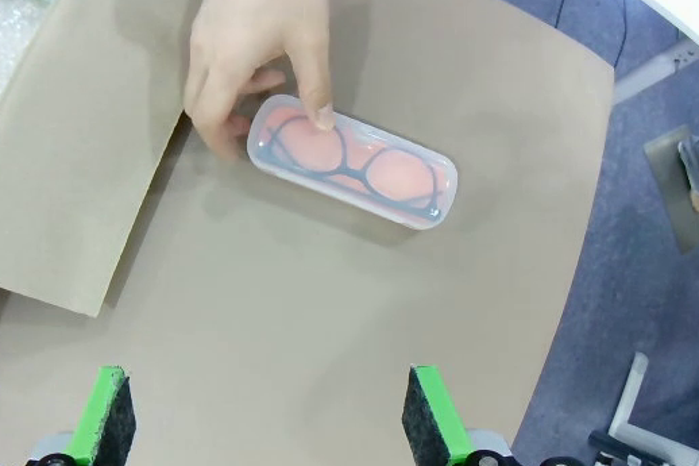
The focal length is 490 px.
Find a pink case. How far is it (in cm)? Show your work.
Position in the image: (354, 173)
Endpoints: (253, 123), (454, 201)
Size in the image = √((454 − 253)² + (201 − 123)²) = 216 px
Actual size ≈ 16.5 cm
Depth = focal length × actual size ÷ size in the image = 490 × 16.5 ÷ 216 = 37.4 cm
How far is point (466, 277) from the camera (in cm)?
38.2
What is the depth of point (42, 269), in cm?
31.3
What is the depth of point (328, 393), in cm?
37.2
